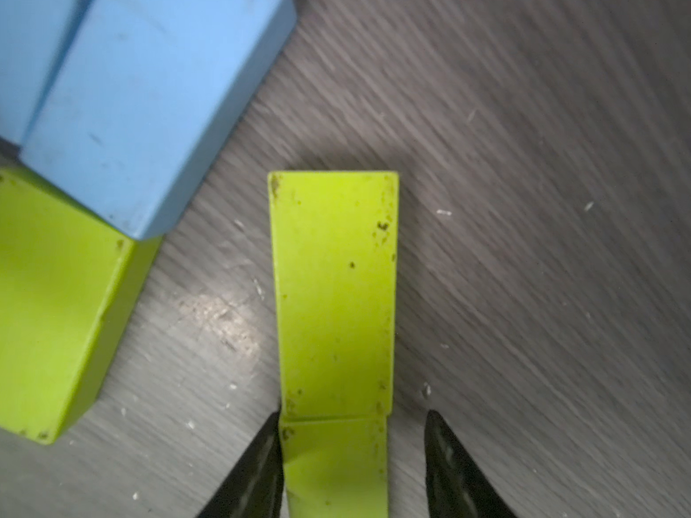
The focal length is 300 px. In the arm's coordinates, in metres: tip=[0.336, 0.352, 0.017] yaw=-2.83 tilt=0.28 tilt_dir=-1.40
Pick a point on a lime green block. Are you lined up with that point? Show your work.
Lime green block: pixel (335, 454)
Where the gripper would land: (364, 423)
Offset right in the image ≈ -0.008 m
Offset up in the image ≈ 0.004 m
Image right, in the arm's axes = (cos(yaw), sin(yaw)) = (cos(-2.83), sin(-2.83)) = (-0.952, -0.307)
Image up, in the arm's axes = (-sin(yaw), cos(yaw)) = (0.307, -0.952)
Move = offset right * image right + offset up * image up = -0.008 * (-0.952, -0.307) + 0.004 * (0.307, -0.952) = (0.009, -0.001) m
New position = tip + move = (0.336, 0.352) + (0.009, -0.001) = (0.345, 0.351) m
Distance to move = sqrt(0.009^2 + (-0.001)^2) = 0.009 m
Lined up (within 0.02 m)? 0.009 < 0.02, so yes
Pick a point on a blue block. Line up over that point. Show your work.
Blue block: pixel (170, 57)
Where the gripper would land: (364, 423)
Offset right in the image ≈ -0.041 m
Offset up in the image ≈ 0.093 m
Image right, in the arm's axes = (cos(yaw), sin(yaw)) = (cos(-2.83), sin(-2.83)) = (-0.952, -0.307)
Image up, in the arm's axes = (-sin(yaw), cos(yaw)) = (0.307, -0.952)
Move = offset right * image right + offset up * image up = -0.041 * (-0.952, -0.307) + 0.093 * (0.307, -0.952) = (0.068, -0.076) m
New position = tip + move = (0.336, 0.352) + (0.068, -0.076) = (0.404, 0.276) m
Distance to move = sqrt(0.068^2 + (-0.076)^2) = 0.102 m
Lined up to begin with (within 0.02 m)? 0.102 >= 0.02, so no
